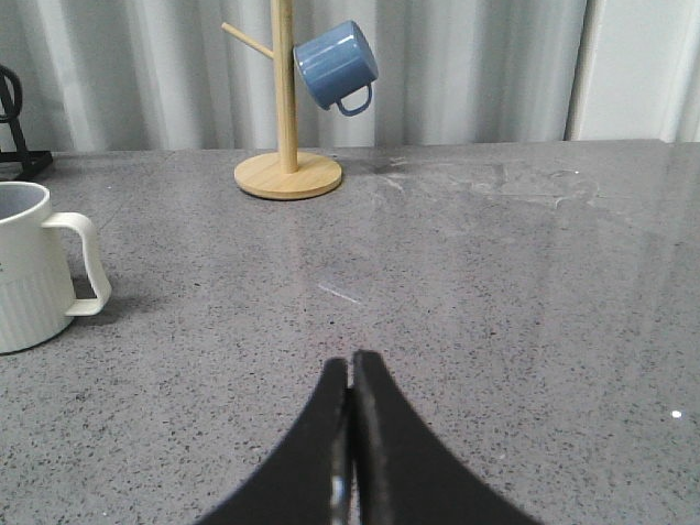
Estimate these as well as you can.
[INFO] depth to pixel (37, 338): 37.4 cm.
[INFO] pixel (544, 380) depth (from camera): 34.1 cm.
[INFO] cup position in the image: (32, 279)
